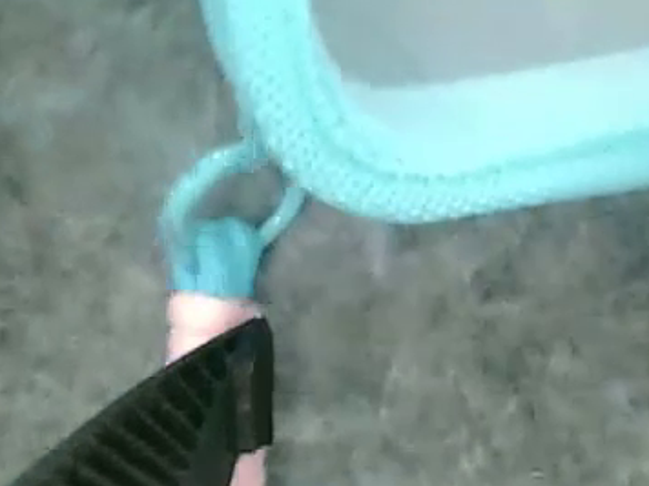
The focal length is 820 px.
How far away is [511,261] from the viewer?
12.7 cm

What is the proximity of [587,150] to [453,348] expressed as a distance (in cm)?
3.7

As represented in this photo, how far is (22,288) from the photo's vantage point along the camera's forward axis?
12.7 centimetres

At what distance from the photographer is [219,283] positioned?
0.12m

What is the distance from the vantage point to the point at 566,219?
12.5cm

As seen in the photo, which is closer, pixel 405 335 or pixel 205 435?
pixel 205 435

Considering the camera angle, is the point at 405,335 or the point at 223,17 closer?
the point at 223,17

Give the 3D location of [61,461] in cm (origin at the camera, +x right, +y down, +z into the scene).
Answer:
(-3.0, 2.5, 9.6)

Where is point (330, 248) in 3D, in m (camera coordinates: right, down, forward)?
(0.001, 0.001, 0.126)

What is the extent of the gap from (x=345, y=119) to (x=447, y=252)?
2.7 centimetres

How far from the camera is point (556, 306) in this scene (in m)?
0.13

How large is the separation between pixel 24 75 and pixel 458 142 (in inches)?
2.49

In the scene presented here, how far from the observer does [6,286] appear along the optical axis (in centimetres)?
12.7

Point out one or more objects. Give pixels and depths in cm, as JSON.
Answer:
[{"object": "pink-banded blue strap", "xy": [216, 270], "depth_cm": 12.4}]

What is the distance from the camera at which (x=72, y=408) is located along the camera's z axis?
0.436ft

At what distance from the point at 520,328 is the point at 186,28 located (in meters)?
0.07

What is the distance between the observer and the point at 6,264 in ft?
0.41
